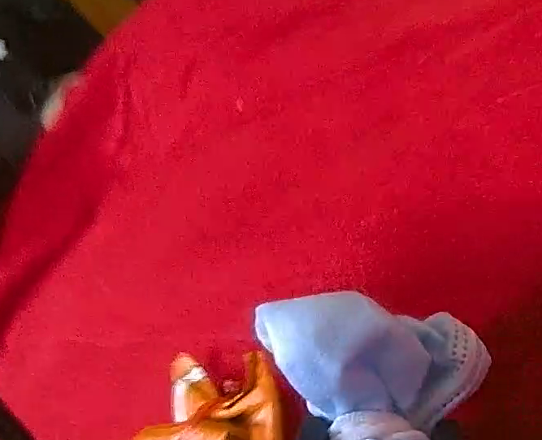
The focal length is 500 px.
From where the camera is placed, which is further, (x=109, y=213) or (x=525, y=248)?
(x=109, y=213)

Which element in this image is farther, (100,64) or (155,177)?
(100,64)

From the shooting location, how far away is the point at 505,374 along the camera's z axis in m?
0.120

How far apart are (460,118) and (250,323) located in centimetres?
12.6

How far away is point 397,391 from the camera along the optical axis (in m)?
0.113

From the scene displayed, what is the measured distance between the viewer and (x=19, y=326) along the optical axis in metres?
0.433

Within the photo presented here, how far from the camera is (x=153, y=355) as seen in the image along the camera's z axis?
0.243 metres

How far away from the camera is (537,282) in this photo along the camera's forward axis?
13.1cm

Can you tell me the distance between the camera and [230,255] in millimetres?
252

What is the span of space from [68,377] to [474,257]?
0.265m

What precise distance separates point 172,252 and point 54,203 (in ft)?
0.869

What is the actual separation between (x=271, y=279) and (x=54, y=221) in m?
0.349

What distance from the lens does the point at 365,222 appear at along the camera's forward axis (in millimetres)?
200

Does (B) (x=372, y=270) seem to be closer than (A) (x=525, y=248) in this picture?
No

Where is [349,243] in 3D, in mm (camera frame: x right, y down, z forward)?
(31, 10, 198)

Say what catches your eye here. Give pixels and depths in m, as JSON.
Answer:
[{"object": "crumpled light blue face mask", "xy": [375, 377], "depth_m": 0.115}]

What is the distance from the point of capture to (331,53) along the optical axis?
0.326m

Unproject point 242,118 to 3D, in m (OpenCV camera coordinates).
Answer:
(-0.022, -0.074, 0.356)
